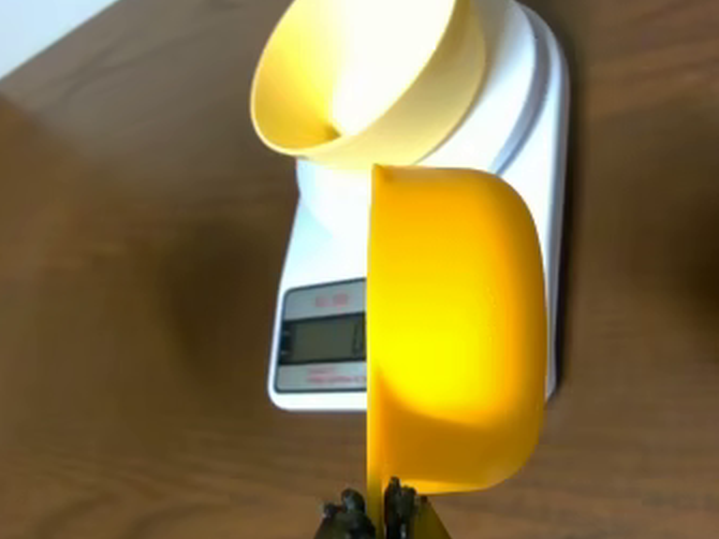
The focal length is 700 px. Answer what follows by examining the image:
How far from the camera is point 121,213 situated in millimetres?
576

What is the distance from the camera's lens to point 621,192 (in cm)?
29.7

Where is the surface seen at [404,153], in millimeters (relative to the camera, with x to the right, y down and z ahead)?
(20, -51, 313)

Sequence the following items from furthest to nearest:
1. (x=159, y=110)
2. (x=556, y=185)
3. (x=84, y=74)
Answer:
1. (x=84, y=74)
2. (x=159, y=110)
3. (x=556, y=185)

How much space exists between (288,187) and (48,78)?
53.6cm

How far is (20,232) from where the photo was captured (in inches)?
27.17

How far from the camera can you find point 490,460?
0.323 ft

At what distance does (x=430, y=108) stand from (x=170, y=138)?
13.27 inches

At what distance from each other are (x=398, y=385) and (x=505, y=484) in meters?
0.20

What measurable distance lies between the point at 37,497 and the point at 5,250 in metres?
0.32

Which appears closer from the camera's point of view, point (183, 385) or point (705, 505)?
point (705, 505)

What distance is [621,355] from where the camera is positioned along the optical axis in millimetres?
266

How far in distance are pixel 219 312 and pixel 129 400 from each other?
9.0cm

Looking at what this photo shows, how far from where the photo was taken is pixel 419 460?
9.5 centimetres

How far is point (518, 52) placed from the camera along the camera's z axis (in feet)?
1.03

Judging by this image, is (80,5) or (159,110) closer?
(159,110)

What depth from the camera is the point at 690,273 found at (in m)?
0.26

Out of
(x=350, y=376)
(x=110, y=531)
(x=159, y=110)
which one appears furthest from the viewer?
(x=159, y=110)

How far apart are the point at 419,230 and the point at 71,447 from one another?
446 millimetres

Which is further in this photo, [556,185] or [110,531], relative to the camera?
[110,531]

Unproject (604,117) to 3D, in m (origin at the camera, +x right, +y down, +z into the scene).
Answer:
(0.111, -0.069, 0.319)

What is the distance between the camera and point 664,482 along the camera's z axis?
0.778ft

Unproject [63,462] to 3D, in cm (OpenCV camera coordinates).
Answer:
(-20.5, 13.4, 47.4)
